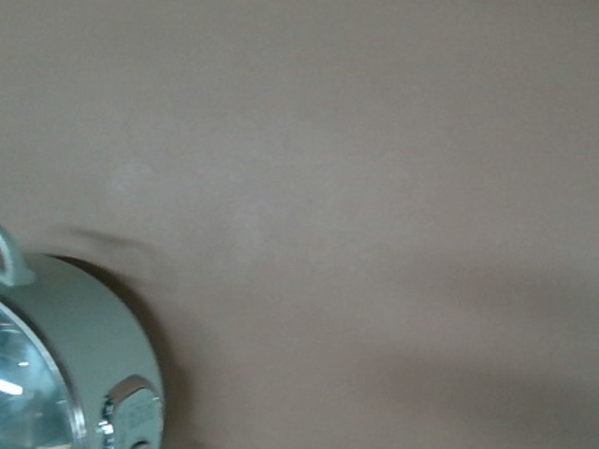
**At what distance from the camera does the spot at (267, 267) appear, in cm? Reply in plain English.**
The spot at (267, 267) has a depth from the camera of 49 centimetres.

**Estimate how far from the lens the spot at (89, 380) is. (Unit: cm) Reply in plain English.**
From where the picture was taken, the spot at (89, 380) is about 39 centimetres away.

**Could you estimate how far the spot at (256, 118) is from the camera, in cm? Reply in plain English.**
The distance from the camera to the spot at (256, 118) is 49 centimetres.

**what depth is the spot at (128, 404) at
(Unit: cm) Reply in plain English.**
The spot at (128, 404) lies at roughly 41 centimetres from the camera.

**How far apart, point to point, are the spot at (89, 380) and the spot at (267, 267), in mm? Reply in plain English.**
distance from the spot at (89, 380) to the spot at (267, 267) is roughly 165 millimetres

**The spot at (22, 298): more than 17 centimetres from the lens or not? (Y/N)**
Y

